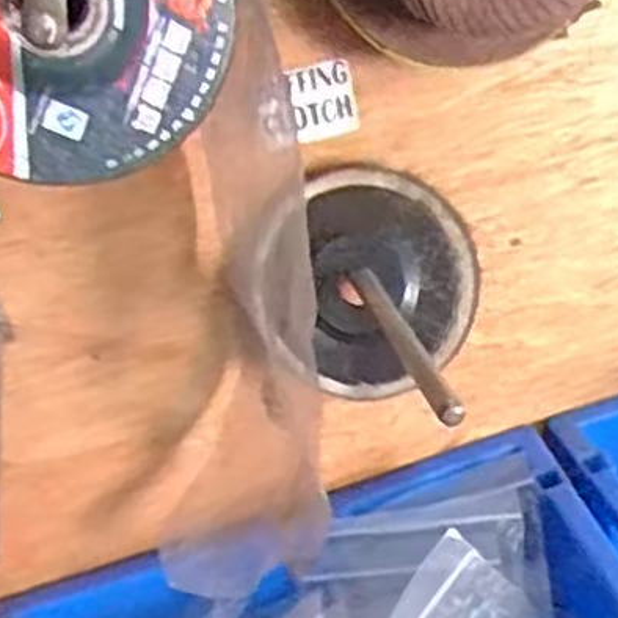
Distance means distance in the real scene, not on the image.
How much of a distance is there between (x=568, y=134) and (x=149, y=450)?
0.804 feet

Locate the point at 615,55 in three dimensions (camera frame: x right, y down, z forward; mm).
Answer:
(136, -112, 437)

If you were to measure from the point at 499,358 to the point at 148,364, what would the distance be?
177mm

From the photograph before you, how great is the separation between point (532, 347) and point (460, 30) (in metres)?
0.209

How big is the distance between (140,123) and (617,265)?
284mm

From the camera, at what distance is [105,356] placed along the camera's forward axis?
44.9cm

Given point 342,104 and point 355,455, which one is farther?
point 355,455

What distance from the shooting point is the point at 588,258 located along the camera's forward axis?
1.606 ft

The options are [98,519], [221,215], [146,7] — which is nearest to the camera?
[146,7]

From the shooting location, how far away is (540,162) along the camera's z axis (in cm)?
45.1

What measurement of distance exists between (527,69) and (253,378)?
0.597 feet

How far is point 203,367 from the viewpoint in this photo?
18.28 inches

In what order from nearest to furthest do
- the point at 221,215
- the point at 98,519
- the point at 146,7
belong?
1. the point at 146,7
2. the point at 221,215
3. the point at 98,519

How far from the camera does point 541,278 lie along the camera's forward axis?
19.19 inches

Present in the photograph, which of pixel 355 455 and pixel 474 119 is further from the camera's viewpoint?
pixel 355 455

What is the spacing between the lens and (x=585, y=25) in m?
0.427

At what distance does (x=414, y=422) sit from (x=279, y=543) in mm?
116

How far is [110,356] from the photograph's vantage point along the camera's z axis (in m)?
0.450

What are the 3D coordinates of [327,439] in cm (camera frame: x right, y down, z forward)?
(1.0, 6.8, 50.8)

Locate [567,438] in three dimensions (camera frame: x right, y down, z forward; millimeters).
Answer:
(140, 70, 520)

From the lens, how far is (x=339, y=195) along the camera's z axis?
1.364 feet

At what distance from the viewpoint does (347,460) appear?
1.681ft
